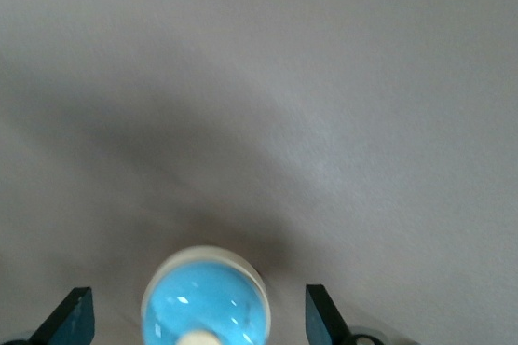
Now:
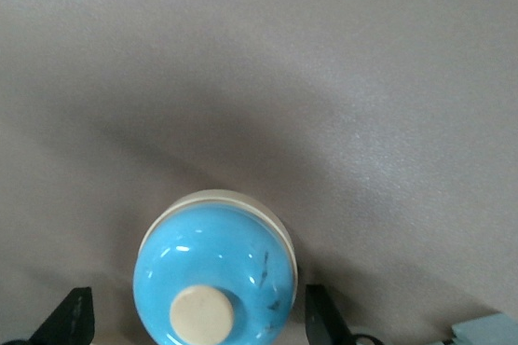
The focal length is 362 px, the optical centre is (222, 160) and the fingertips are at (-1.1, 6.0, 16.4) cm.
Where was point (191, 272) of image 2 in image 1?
[189, 318]
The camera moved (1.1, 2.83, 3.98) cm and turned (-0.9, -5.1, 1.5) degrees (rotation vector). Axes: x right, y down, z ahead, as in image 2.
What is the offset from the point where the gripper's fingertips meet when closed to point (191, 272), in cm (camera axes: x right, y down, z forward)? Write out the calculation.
Match in image 1: (189, 318)
Lens distortion: small
Corrected for the turn = (189, 318) rotated by (0.9, 5.1, -1.5) degrees = (225, 311)
Parallax in y = 311 - 272 = 39 px
Pixels from centre = 311 - 160 = 151 px
Depth = (focal length · move down - pixels from centre · move ahead) / parallax = (362 · 2.83 - 151 · 3.98) / 39 = (1024.46 - 600.98) / 39 = 423.48 / 39 = 10.9 cm
Right of the camera = (x - centre x) · depth / focal length = (191 - 222) · 10.9 / 362 = -0.9 cm
Down from the camera = (y - centre y) · depth / focal length = (272 - 160) · 10.9 / 362 = 3.4 cm
Offset = (right, down, depth) - fingertips = (-0.9, 3.4, 10.9) - (-1.1, 6.0, 16.4) = (0.2, -2.6, -5.5) cm
Between the fingers? no
